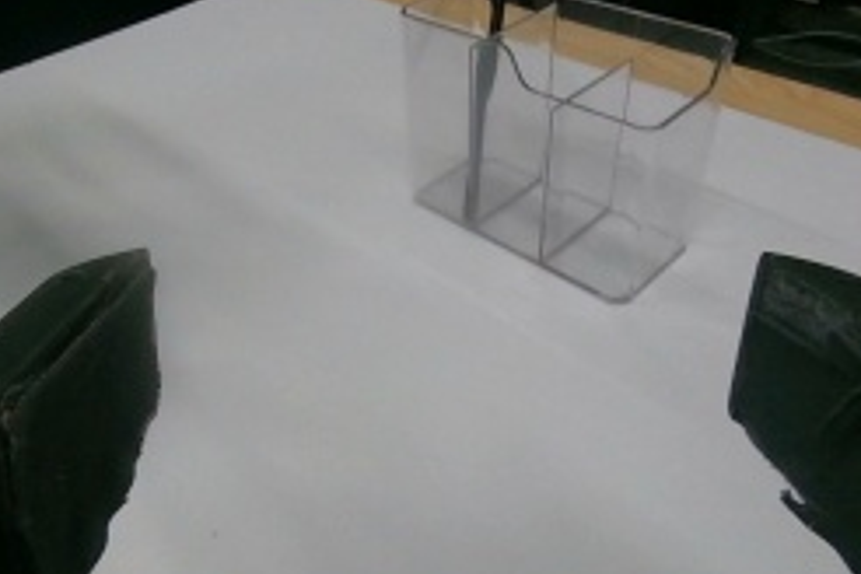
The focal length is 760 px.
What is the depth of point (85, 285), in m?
0.08
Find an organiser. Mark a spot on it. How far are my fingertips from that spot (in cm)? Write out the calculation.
Where the fingertips would meet: at (429, 306), depth ≈ 11.2 cm
Organiser: at (565, 106), depth ≈ 29.1 cm
Ahead = object depth - fingertip depth = 29.1 - 11.2 = 17.9 cm
Right of the fingertips ≈ 6.6 cm
Down from the fingertips ≈ -6.6 cm
Total distance = √(ahead² + right² + down²) = √(17.9² + 6.6² + (-6.6)²) = 20.2 cm
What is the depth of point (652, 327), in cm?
31.4
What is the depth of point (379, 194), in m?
0.41
